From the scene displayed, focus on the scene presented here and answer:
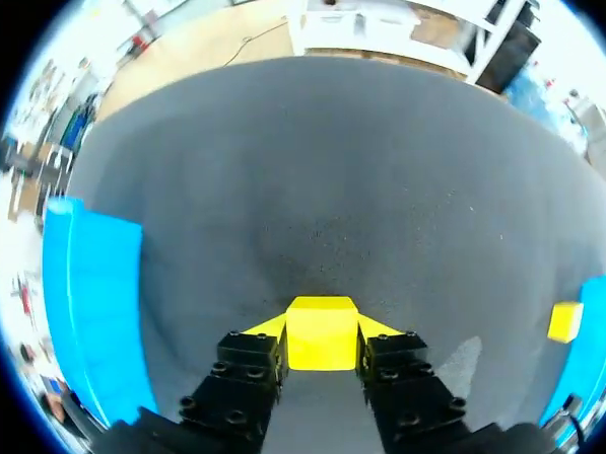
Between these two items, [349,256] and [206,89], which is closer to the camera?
[349,256]

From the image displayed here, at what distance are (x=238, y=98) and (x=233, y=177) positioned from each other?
75mm

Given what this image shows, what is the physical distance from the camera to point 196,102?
15.8 cm

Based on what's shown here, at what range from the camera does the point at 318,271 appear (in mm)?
119

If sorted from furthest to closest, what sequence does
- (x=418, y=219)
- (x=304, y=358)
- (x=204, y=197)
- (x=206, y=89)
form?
(x=206, y=89)
(x=204, y=197)
(x=418, y=219)
(x=304, y=358)

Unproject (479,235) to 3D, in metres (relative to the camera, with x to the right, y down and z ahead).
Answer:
(0.117, 0.004, 0.106)

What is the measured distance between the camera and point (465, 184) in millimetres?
113

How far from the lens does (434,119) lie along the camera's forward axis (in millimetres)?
123

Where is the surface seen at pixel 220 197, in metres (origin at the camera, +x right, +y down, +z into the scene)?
(-0.055, -0.020, 0.136)

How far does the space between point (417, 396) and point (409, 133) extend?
14.9 centimetres

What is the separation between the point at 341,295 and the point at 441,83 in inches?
7.68

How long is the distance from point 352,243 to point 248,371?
0.281ft

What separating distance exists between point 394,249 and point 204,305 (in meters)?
0.13

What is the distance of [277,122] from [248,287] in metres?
0.11

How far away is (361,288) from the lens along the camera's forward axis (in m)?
0.11

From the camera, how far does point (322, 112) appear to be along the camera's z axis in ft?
0.44

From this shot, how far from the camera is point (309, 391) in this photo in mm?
107

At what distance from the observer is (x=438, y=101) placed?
4.93 inches

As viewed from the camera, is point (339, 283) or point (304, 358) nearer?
point (304, 358)

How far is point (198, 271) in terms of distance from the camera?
5.12 inches

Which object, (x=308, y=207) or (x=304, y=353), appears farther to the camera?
(x=308, y=207)

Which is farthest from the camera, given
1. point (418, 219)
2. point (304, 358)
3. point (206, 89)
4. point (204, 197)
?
point (206, 89)

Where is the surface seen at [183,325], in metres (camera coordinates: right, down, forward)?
(-0.089, 0.070, 0.125)
